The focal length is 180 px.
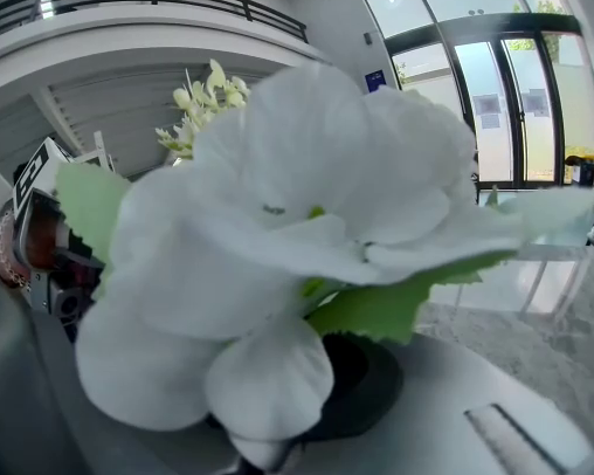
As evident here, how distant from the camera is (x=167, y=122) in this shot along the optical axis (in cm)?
252.4

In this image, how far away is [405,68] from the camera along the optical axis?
72.25 inches

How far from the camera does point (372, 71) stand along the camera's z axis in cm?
195.9

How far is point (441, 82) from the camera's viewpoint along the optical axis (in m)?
1.621

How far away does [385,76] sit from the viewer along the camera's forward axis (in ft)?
6.213

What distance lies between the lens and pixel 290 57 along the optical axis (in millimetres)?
1733

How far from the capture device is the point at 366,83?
2118 millimetres
